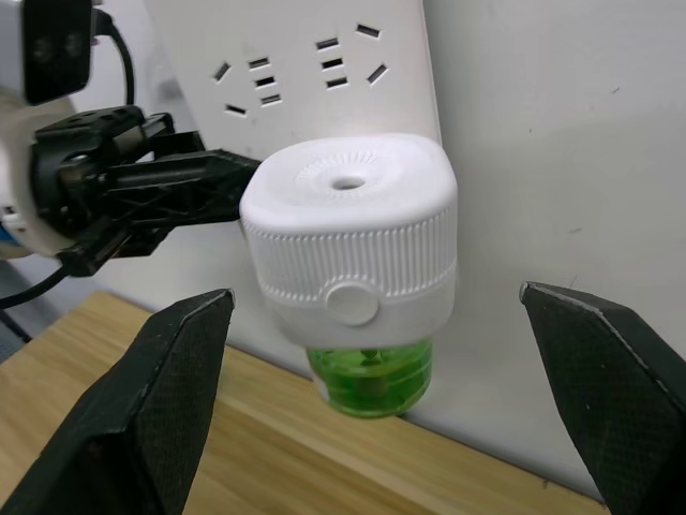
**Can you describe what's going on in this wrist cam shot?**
A white ribbed device with a bottle of green liquid under it is attached to a white power strip, which leans near a pale wall above a light wood-look surface. Two dark gripper fingers come in from the lower left and lower right. On the left, a black plug and cables are next to the device.

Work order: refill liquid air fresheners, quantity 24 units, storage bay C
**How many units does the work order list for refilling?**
24 units

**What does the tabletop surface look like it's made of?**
Wood, or a wood-look laminate

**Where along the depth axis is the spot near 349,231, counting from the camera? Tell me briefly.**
I'd estimate 3.7 inches.

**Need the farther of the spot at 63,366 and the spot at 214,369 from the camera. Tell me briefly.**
Looks like the spot at 63,366.

